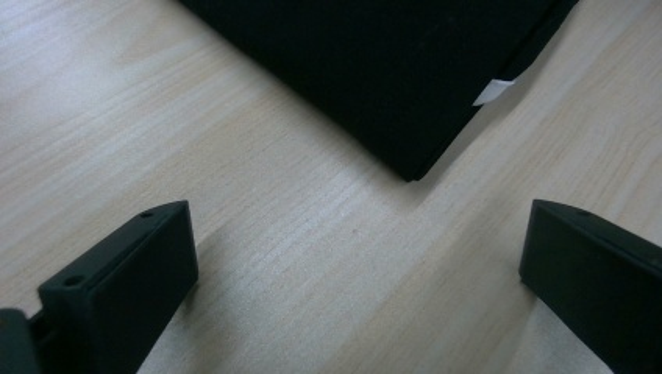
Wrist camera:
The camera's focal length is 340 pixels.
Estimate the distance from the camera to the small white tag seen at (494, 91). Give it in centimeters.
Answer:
about 13.2 centimeters
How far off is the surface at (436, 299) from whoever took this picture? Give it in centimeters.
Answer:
about 9.6 centimeters
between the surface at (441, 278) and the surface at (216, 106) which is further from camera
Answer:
the surface at (216, 106)
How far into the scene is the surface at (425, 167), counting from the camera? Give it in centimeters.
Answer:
about 11.8 centimeters
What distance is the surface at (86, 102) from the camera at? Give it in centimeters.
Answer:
about 12.9 centimeters
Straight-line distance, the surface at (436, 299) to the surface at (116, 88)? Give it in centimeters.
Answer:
about 14.0 centimeters
